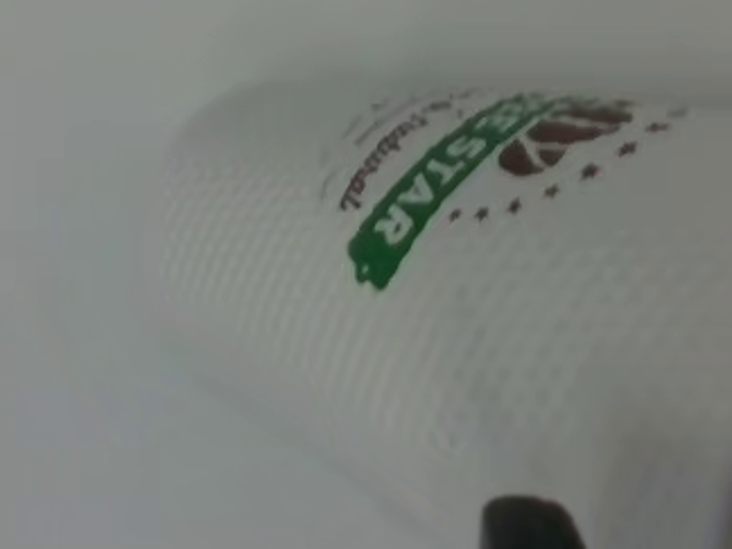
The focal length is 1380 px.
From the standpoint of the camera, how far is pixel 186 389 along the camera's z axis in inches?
12.54

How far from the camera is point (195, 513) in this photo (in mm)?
319

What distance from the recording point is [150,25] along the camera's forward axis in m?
0.32

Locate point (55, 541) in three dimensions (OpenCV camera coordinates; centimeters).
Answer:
(-7.8, 6.7, 34.6)

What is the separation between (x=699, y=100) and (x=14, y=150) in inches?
6.88

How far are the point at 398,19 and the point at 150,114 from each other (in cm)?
6.9

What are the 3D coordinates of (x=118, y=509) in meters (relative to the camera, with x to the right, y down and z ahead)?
(-0.060, 0.057, 0.333)

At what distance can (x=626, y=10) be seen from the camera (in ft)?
0.84

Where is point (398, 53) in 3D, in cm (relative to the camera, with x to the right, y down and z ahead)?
(0.7, -4.5, 28.2)

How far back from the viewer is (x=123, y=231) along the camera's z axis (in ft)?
1.07

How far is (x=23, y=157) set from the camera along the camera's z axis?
0.34 m

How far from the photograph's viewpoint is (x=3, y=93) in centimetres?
34.5

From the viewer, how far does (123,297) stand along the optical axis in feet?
1.07

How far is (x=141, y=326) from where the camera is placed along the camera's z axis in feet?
1.06

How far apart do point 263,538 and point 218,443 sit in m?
0.02
